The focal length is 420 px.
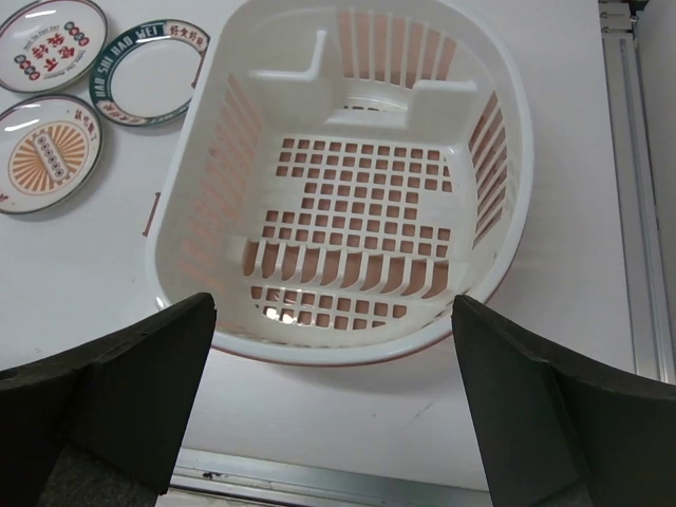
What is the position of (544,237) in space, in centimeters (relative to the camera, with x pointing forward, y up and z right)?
(50.7, 1.7, 24.3)

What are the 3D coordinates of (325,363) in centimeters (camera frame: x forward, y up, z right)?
(32.2, -8.8, -1.7)

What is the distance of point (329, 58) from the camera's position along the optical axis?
0.510 m

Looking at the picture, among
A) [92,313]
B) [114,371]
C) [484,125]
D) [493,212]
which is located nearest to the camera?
[114,371]

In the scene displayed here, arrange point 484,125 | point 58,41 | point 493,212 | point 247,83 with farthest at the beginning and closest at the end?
point 58,41 → point 247,83 → point 484,125 → point 493,212

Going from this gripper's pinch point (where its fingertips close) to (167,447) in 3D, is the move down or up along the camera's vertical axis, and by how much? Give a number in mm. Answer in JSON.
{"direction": "down", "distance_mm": 35}

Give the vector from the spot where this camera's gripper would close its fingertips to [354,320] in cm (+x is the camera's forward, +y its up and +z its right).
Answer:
(33.6, -6.2, 1.4)

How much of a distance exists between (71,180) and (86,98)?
14.2cm

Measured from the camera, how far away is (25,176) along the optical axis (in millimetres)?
592

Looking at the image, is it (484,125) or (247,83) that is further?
(247,83)

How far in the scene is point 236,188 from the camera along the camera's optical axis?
1.634 feet

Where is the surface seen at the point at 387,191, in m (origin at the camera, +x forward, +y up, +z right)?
(0.528, 0.075, 0.051)

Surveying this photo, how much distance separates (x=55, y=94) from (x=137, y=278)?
13.07 inches

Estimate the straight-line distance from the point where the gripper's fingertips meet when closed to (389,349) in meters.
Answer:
0.183

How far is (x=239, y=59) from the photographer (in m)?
0.466

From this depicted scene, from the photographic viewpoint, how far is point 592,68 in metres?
0.578

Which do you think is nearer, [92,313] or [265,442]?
[265,442]

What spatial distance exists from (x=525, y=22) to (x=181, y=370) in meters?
0.692

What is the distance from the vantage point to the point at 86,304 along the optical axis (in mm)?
528

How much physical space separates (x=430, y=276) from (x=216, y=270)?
236mm

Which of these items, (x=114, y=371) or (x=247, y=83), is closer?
(x=114, y=371)

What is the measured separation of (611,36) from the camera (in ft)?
1.992

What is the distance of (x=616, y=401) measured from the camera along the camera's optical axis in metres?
0.058

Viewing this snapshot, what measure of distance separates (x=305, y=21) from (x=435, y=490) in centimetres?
54.4

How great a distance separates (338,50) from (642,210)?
1.430ft

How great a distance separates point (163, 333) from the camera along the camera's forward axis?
0.109m

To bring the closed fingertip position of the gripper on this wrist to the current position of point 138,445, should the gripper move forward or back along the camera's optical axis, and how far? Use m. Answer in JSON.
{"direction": "back", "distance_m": 0.052}
